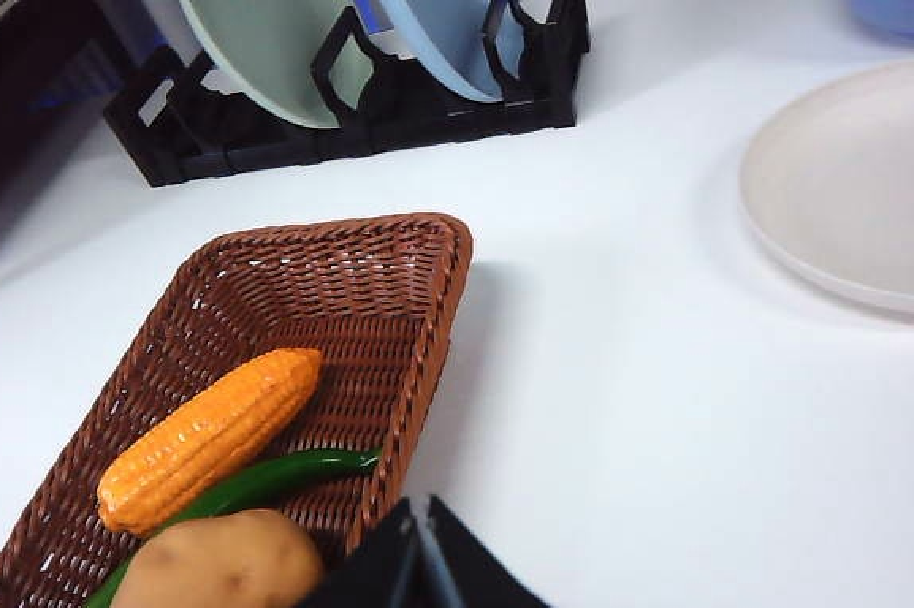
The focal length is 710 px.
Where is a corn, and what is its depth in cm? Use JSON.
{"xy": [214, 434], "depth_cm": 36.4}
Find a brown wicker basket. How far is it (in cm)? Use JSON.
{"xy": [366, 292], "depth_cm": 44.4}
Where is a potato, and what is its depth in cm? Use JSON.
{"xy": [208, 581], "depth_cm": 28.7}
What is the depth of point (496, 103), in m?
0.55
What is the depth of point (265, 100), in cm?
55.0
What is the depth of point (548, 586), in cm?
32.0
